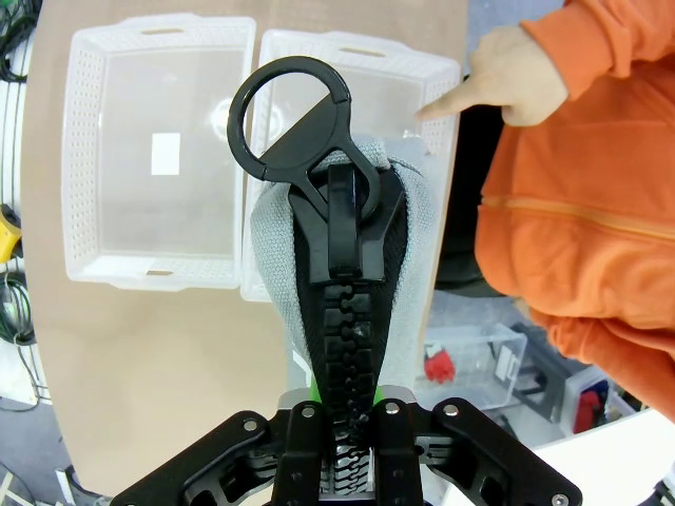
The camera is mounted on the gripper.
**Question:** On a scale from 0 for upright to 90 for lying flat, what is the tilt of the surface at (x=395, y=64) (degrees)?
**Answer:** 5°.

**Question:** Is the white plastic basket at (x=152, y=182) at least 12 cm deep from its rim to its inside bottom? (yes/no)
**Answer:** No.

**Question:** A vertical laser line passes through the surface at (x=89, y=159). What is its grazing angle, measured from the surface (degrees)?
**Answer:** 8°.

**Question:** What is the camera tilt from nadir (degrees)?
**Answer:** 17°.

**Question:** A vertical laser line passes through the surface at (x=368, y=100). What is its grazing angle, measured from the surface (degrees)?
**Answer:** 89°.

